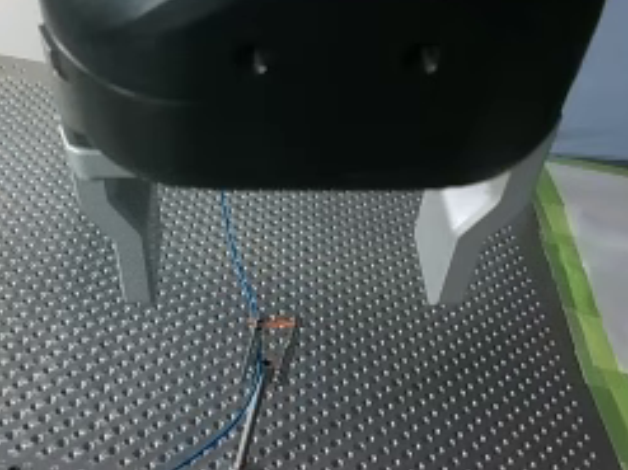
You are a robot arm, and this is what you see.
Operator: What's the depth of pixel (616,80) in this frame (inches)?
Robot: ~50.6 in
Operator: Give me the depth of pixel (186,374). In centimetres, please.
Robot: ~66.9 cm
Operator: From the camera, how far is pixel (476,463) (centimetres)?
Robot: ~66.6 cm
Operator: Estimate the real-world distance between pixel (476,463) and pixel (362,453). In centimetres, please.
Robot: ~9.9 cm
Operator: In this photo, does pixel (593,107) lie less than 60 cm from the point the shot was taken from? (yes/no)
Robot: no
